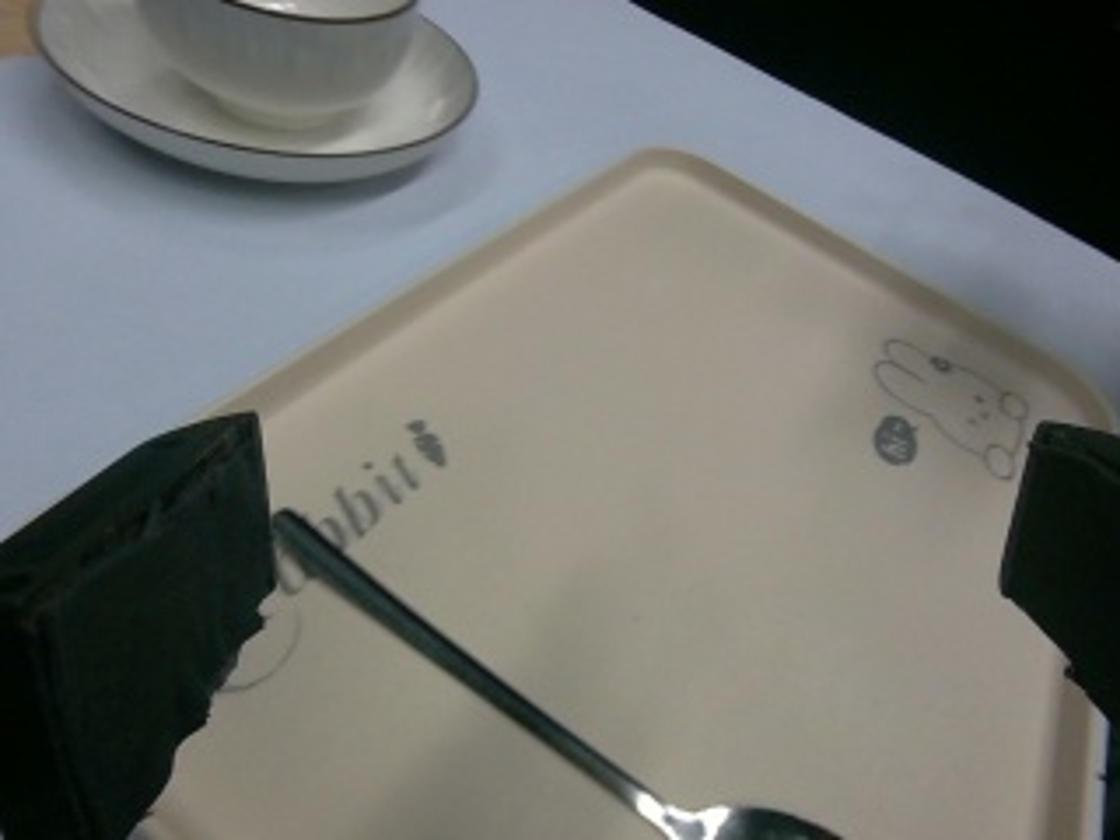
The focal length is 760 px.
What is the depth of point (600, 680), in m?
0.206
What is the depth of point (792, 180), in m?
0.452
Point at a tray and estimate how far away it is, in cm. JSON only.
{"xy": [656, 446], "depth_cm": 27.2}
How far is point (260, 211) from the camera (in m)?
0.303
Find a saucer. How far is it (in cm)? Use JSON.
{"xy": [96, 43], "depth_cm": 31.6}
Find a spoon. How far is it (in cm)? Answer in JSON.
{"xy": [327, 568], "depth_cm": 20.5}
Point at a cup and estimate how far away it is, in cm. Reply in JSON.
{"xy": [292, 61], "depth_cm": 28.2}
